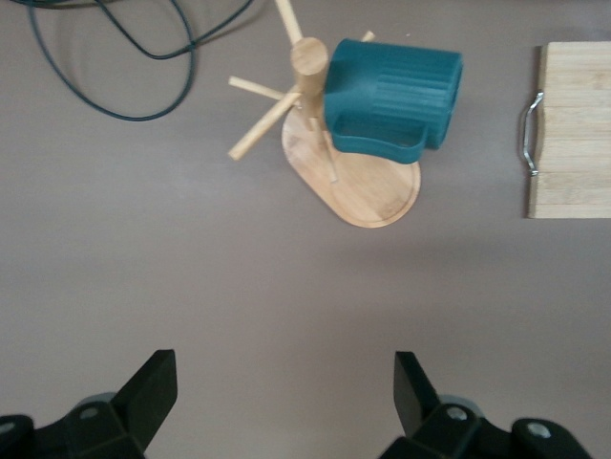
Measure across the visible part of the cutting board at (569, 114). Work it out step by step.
Actual size ~ 23.7 cm
Edge pixels: (569, 42), (569, 217)
Apparent size = 217 - 42 = 175 px
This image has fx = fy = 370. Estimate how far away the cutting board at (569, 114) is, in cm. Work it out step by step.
Distance from the camera = focal length * actual size / apparent size = 370 * 23.7 / 175 = 50.1 cm
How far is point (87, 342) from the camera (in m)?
0.58
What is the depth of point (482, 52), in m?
0.51
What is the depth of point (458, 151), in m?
0.53
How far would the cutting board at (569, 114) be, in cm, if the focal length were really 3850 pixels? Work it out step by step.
Distance from the camera = focal length * actual size / apparent size = 3850 * 23.7 / 175 = 521.4 cm
